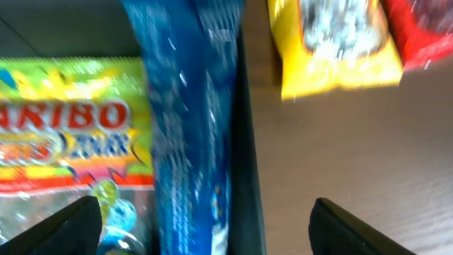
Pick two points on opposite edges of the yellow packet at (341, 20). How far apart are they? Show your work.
Real size ≈ 9.3 cm
Edge pixels: (272, 30), (383, 15)
Apparent size = √((383 − 272)² + (30 − 15)²) = 112 px
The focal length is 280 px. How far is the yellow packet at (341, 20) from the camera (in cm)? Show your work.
Distance = focal length × real size ÷ apparent size = 280 × 9.3 ÷ 112 = 23.2 cm
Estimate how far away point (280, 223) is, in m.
0.219
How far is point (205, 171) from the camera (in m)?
0.141
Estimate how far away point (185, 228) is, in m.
0.152
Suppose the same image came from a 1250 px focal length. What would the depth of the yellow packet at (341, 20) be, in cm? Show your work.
Distance = focal length × real size ÷ apparent size = 1250 × 9.3 ÷ 112 = 103.8 cm
